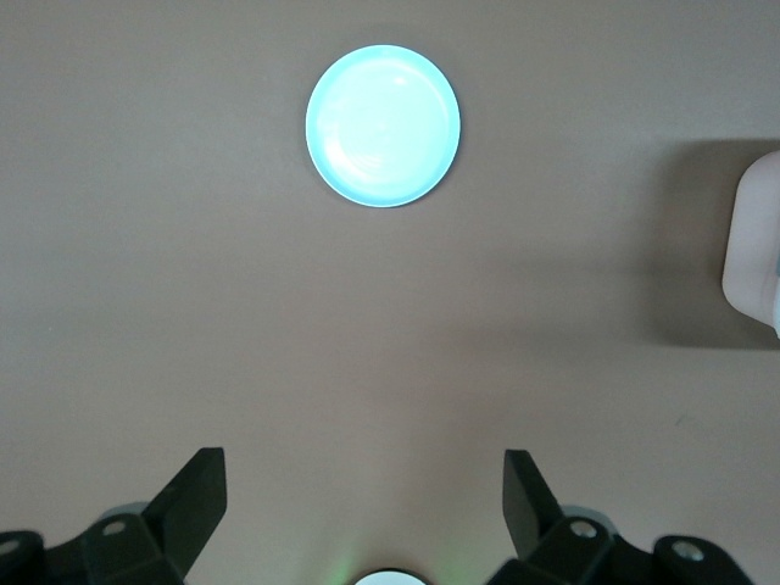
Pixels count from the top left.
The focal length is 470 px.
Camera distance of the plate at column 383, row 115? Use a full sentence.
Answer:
The picture puts the plate at column 383, row 115 at a depth of 57.1cm.
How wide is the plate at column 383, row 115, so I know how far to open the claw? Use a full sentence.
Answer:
Measured across, the plate at column 383, row 115 comes to 18.5cm.
